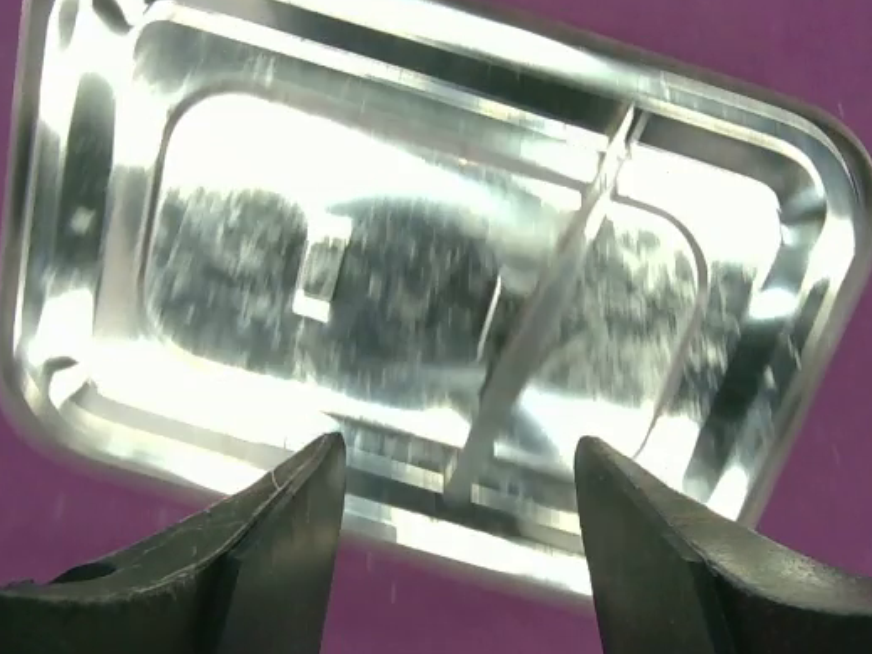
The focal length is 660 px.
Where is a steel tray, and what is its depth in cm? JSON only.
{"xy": [320, 197], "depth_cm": 20.1}
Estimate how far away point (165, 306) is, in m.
0.212
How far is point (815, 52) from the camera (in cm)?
18.5
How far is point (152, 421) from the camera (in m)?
0.221
